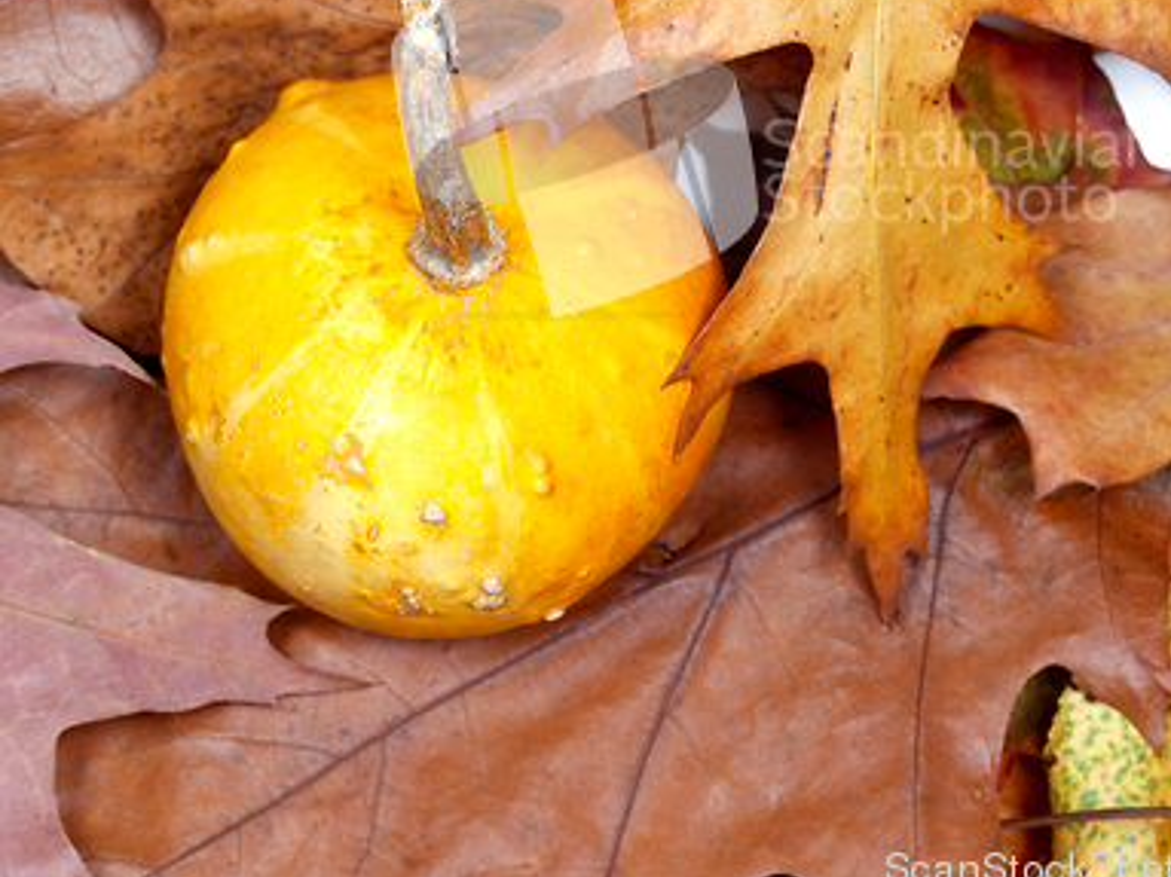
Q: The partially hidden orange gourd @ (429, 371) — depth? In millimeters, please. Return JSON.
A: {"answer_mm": 270}
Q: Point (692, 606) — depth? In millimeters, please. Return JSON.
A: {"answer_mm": 307}
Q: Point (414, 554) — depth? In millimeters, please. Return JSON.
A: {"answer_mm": 272}
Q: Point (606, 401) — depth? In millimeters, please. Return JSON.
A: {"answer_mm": 278}
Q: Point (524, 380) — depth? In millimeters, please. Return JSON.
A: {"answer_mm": 274}
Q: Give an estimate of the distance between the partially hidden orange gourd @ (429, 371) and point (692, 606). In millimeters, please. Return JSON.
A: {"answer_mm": 63}
